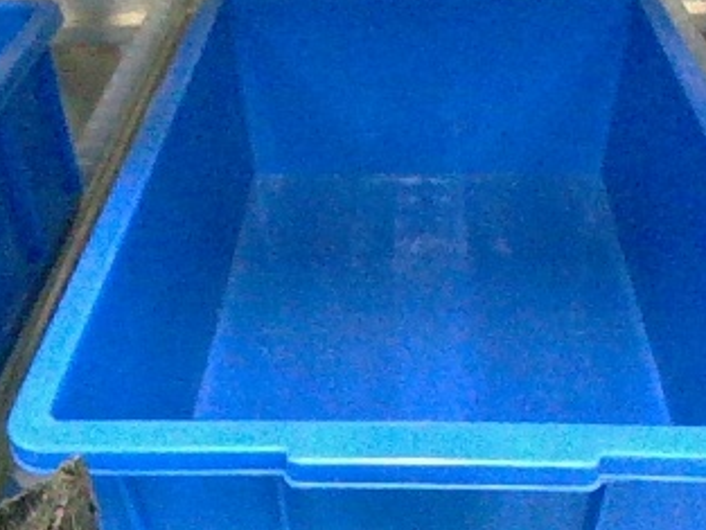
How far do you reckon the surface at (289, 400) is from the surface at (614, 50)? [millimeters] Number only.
390
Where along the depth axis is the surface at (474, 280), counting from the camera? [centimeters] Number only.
69.0
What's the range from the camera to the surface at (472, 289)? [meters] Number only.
0.683
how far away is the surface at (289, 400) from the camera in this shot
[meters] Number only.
0.593
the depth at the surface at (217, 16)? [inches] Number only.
27.6
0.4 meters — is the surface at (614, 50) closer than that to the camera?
No.
